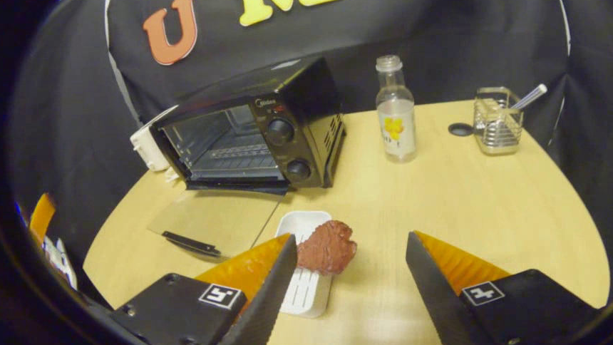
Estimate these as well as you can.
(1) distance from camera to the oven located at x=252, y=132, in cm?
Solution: 55.8 cm
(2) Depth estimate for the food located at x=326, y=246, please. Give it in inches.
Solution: 7.0 in
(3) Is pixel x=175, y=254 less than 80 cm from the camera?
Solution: Yes
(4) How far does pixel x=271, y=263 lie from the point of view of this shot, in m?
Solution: 0.116 m
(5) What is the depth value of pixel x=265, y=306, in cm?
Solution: 8.6 cm
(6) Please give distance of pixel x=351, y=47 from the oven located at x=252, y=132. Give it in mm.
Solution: 373 mm
